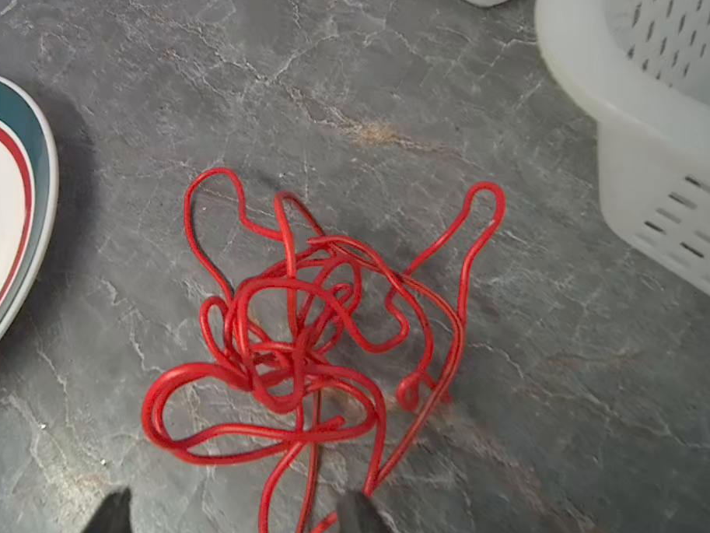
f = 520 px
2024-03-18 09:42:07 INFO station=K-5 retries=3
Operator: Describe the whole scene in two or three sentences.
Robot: A tangled red cord lies on a grey, marbled surface with pale veins. Part of a white plate with a teal and red rim shows at the left edge, and a white slotted plastic basket is at the upper right. Dark, blurry gripper tips poke in at the bottom edge.
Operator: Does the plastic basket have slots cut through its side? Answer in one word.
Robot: Yes
Operator: The point at (573, 387) closer than the point at (648, 114)? Answer in JSON.
Robot: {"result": false}
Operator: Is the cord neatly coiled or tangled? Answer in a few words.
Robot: Tangled in a loose heap
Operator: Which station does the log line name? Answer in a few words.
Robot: K-5
Operator: Is the point at (20, 457) set back farther from the camera than the point at (295, 85)? Answer in JSON.
Robot: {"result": false}
Operator: Check if the point at (543, 527) is closer to camera than the tabletop at pixel (285, 16). Answer in JSON.
Robot: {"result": true}
